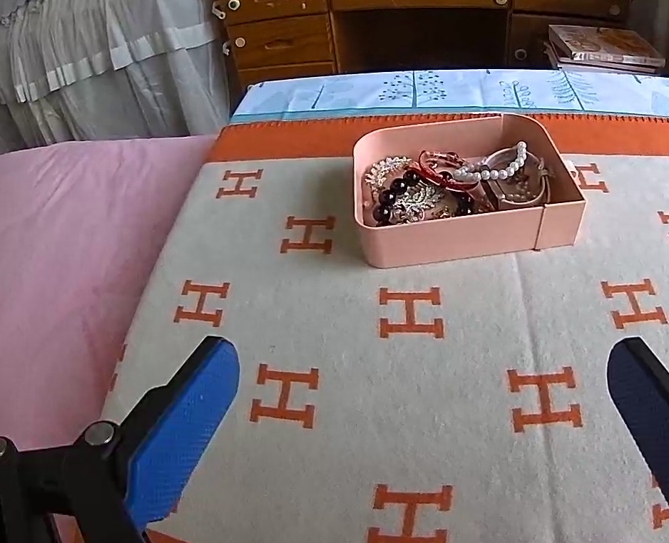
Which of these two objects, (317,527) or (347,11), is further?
(347,11)

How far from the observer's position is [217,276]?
14.67 inches

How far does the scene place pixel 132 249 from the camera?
61.2 centimetres

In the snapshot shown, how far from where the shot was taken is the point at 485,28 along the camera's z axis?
1.21 metres

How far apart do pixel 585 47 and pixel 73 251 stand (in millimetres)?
1056

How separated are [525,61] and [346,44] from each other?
0.54 metres

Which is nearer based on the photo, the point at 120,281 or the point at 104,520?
the point at 104,520

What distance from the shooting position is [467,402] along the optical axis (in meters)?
0.26

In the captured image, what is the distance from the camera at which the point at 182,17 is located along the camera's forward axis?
109.7 cm

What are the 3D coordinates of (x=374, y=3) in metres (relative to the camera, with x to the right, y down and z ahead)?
(0.081, -0.705, 1.005)

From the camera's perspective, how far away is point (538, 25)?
36.35 inches

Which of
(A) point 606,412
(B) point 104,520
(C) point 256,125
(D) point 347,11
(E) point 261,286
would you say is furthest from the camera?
(D) point 347,11

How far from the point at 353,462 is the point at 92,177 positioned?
0.75 meters

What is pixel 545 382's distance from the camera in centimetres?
25.8

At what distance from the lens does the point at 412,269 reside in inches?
13.33

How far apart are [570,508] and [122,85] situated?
5.032ft

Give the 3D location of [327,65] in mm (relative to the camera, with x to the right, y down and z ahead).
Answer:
(-39, -597, 1188)
